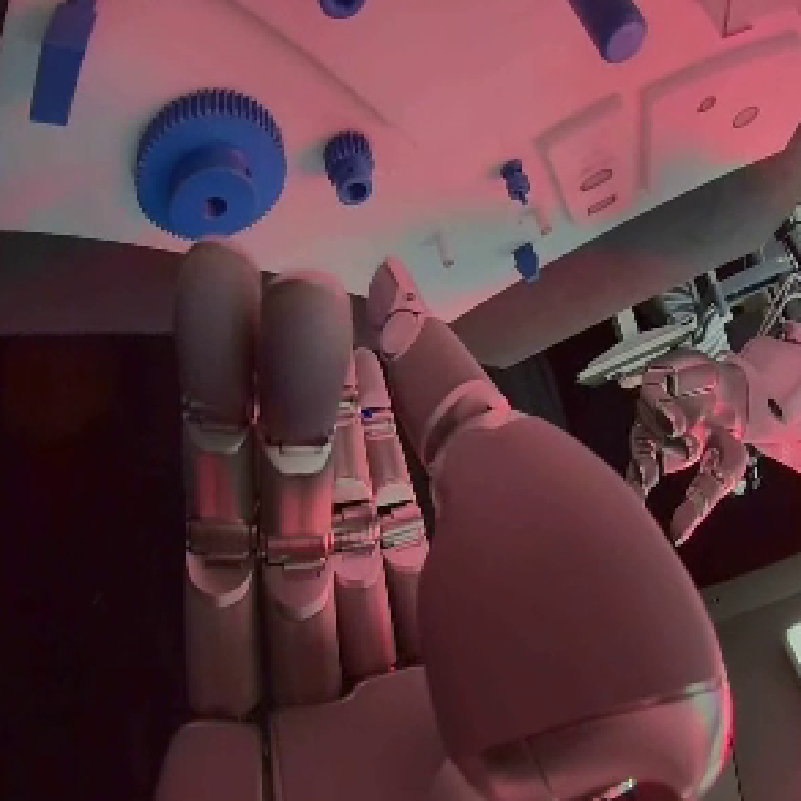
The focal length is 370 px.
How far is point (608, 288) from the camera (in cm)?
49.8
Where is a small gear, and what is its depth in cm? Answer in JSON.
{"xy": [351, 162], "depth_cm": 13.4}
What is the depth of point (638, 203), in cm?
27.3
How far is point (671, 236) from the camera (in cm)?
37.6
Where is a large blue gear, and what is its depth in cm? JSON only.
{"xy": [211, 162], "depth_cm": 9.6}
